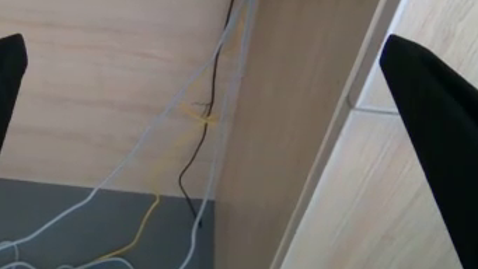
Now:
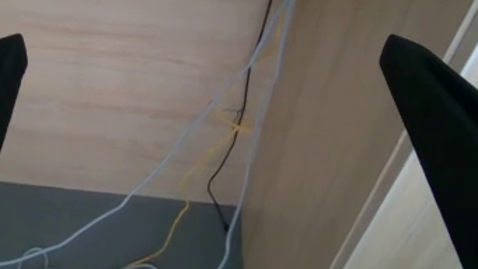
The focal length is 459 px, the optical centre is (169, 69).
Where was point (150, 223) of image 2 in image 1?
[121, 217]
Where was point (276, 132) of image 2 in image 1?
[240, 125]
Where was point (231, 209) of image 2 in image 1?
[200, 202]
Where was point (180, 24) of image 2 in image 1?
[145, 17]
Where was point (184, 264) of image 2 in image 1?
[153, 257]
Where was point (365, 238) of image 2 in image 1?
[301, 228]
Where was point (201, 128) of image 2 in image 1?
[170, 122]
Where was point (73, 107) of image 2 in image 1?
[43, 100]
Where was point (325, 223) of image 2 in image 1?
[272, 214]
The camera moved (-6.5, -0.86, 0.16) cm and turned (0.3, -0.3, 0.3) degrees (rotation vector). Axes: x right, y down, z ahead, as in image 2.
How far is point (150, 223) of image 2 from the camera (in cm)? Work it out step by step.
Same point in image 1: (121, 217)
Lens distortion: small
Without the rotation = (121, 217) rotated by (-0.3, 0.3, -0.3) degrees = (124, 220)
Disparity in x = 124 - 150 = -26 px
Pixels from centre = 124 - 169 = -45 px
Depth = (focal length * move right - pixels from centre * move ahead) / disparity = (459 * (-6.5) - (-45) * 0.16) / (-26) = (-2983.5 - (-7.2)) / (-26) = -2976.3 / (-26) = 114.5 cm
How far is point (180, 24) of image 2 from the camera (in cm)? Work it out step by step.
Same point in image 1: (145, 17)
Lens distortion: small
Without the rotation = (145, 17) rotated by (-0.3, 0.3, -0.3) degrees = (147, 20)
Disparity in x = 147 - 180 = -33 px
Pixels from centre = 147 - 169 = -22 px
Depth = (focal length * move right - pixels from centre * move ahead) / disparity = (459 * (-6.5) - (-22) * 0.16) / (-33) = (-2983.5 - (-3.52)) / (-33) = -2979.98 / (-33) = 90.3 cm
